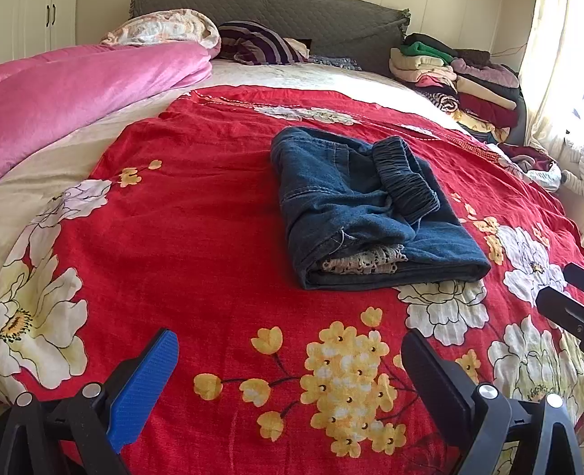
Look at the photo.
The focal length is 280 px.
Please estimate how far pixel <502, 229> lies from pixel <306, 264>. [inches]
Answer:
11.6 inches
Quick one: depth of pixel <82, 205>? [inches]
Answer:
8.4 inches
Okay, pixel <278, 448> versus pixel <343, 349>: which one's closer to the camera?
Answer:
pixel <278, 448>
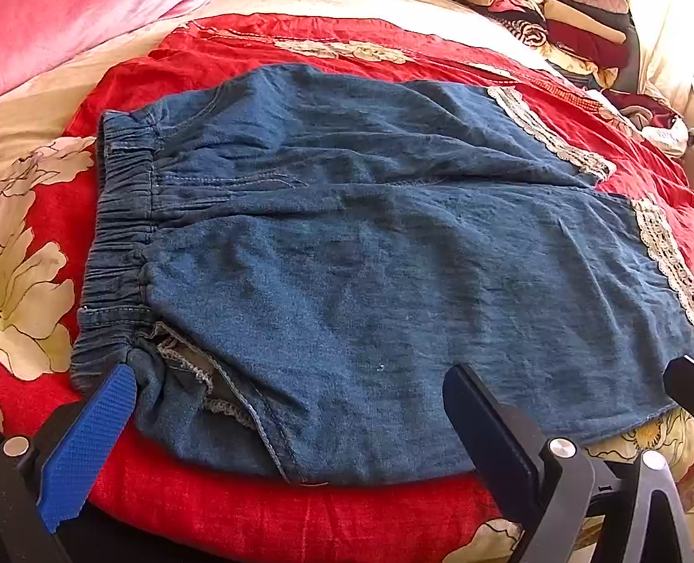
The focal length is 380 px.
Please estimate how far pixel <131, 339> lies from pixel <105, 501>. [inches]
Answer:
3.0 inches
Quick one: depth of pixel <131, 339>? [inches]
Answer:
5.9 inches
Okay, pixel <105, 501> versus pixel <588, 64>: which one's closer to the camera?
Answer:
pixel <105, 501>
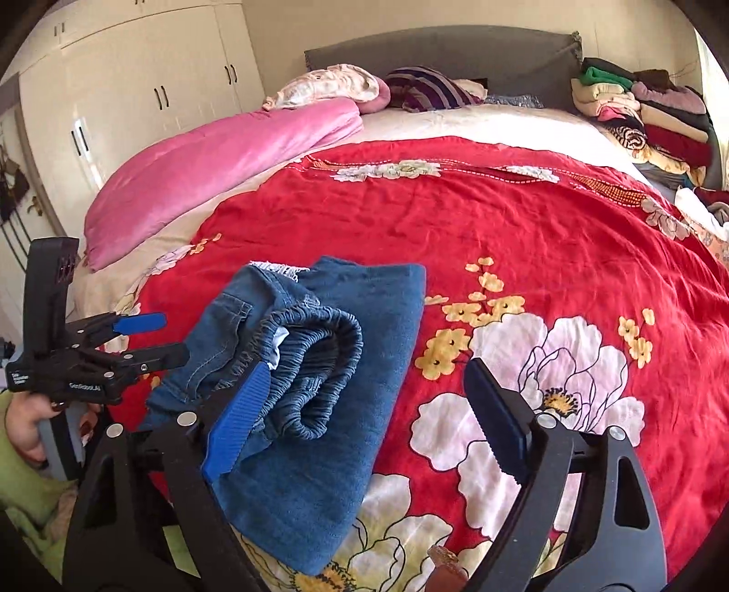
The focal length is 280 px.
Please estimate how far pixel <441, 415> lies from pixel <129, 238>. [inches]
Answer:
31.0 inches
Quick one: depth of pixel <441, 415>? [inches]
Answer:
6.1 inches
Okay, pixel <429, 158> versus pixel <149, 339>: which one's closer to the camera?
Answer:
pixel <149, 339>
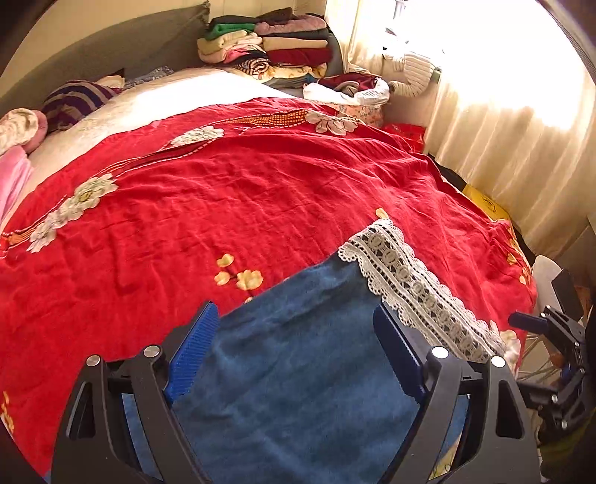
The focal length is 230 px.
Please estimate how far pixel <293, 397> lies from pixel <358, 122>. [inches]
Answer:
18.2 inches
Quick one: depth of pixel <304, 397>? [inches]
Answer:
5.0 inches
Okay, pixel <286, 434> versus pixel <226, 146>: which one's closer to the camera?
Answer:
pixel <286, 434>
